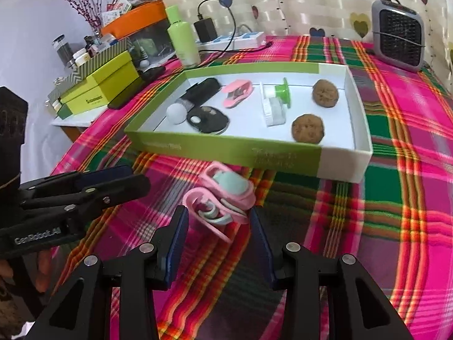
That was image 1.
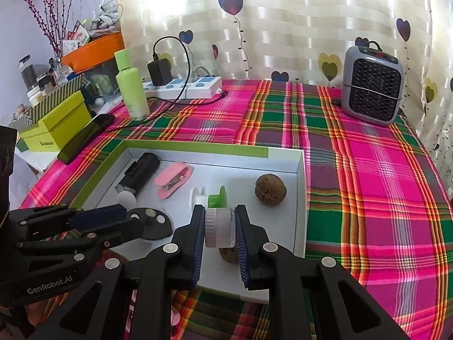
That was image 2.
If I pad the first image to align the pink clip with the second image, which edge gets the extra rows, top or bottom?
Top.
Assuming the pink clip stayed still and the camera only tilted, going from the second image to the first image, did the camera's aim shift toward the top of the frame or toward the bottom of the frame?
Toward the bottom of the frame.
